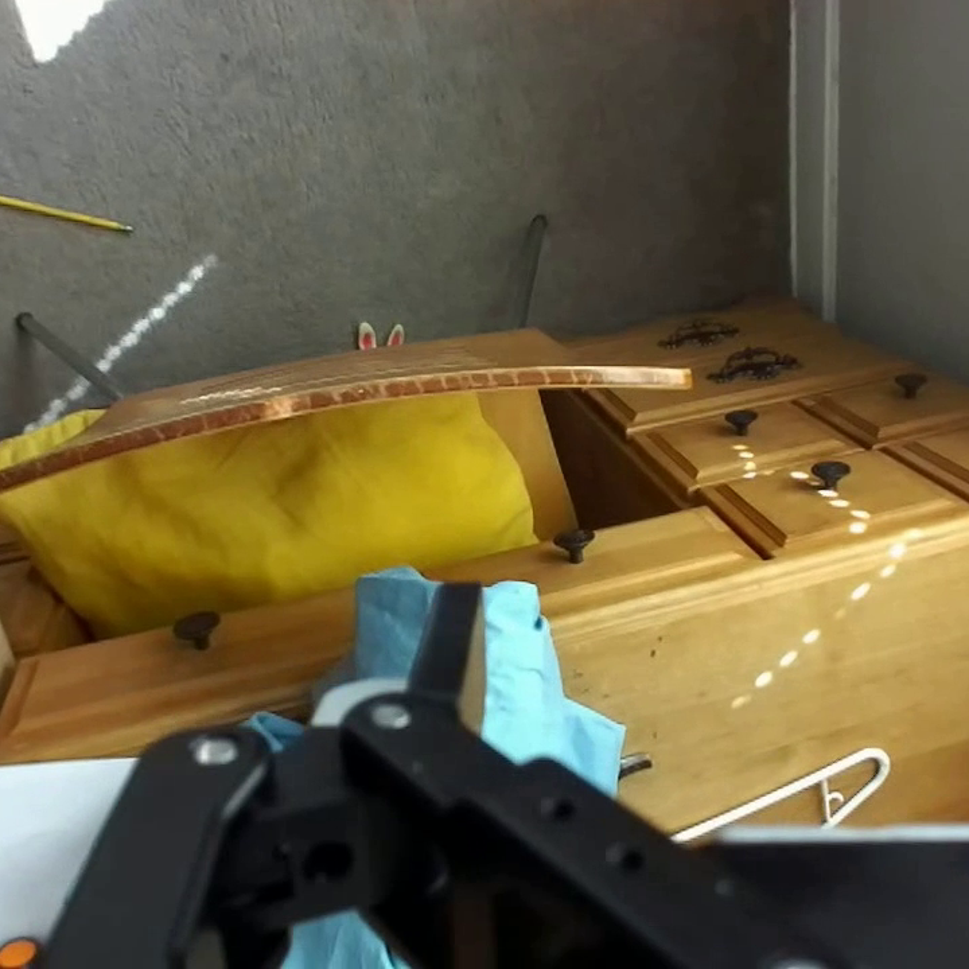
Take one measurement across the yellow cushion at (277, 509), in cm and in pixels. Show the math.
Actual span ≈ 39.7 cm
Edge pixels: (34, 562), (513, 459)
Apparent span = √((513 − 34)² + (562 − 459)²) = 490 px
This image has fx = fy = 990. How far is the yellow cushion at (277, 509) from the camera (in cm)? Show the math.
Distance = focal length × actual span / apparent span = 990 × 39.7 / 490 = 80.2 cm
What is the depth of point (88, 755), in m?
0.584
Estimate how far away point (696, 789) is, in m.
0.716
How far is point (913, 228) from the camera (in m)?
1.072
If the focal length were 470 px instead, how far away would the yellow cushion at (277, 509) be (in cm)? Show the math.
Distance = focal length × actual span / apparent span = 470 × 39.7 / 490 = 38.1 cm
